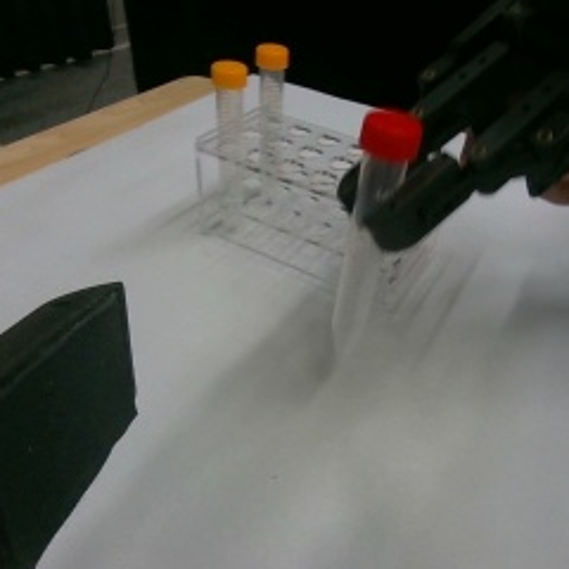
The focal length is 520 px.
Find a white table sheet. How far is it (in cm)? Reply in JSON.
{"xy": [458, 454], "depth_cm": 25.6}
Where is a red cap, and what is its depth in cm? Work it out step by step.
Pixel: (392, 126)
Edge pixels: (361, 135), (420, 135)
Size in the image = 420 - 361 = 59 px
True size ≈ 2.0 cm
Distance from the camera = focal length * true size / size in the image = 520 * 2.0 / 59 = 17.6 cm
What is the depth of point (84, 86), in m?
2.07
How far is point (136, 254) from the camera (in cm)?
35.4
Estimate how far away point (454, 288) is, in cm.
35.7
